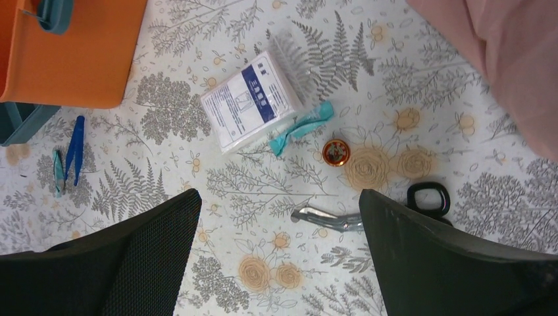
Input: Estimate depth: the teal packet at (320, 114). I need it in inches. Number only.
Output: 10.7
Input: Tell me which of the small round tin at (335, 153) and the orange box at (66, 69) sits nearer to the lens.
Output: small round tin
